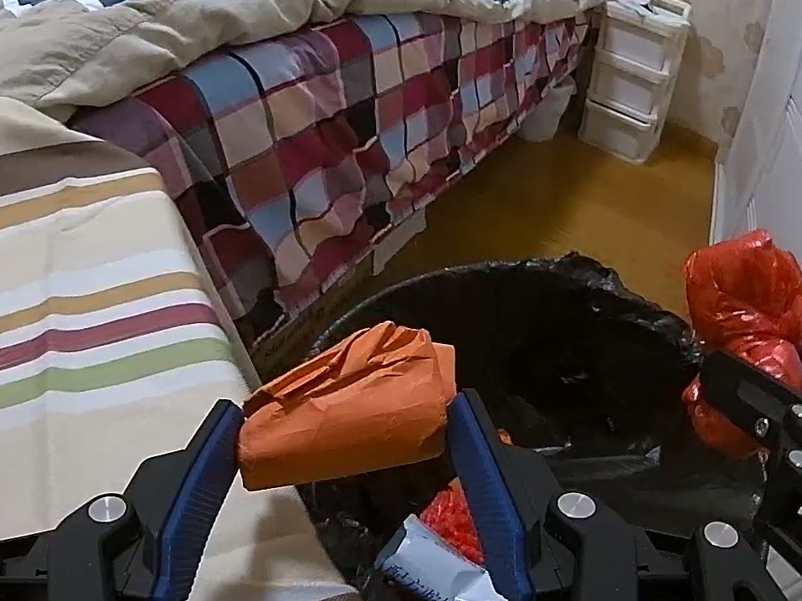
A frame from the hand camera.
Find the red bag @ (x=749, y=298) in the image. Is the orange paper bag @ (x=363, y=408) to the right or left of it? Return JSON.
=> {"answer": "left"}
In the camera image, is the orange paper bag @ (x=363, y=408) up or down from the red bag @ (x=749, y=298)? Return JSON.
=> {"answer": "down"}
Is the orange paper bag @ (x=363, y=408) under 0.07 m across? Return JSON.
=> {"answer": true}
